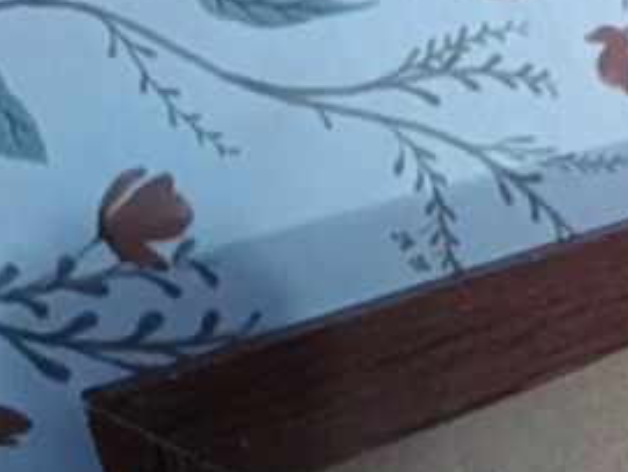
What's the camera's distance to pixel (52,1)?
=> 9.4 cm
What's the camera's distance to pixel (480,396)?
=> 9.3 cm
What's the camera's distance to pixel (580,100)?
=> 11.5 cm
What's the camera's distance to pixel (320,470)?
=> 8.9 cm
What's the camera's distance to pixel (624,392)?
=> 10.3 cm
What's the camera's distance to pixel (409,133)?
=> 10.6 cm
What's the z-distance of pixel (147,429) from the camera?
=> 8.0 cm
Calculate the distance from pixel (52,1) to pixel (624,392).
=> 9.2 cm
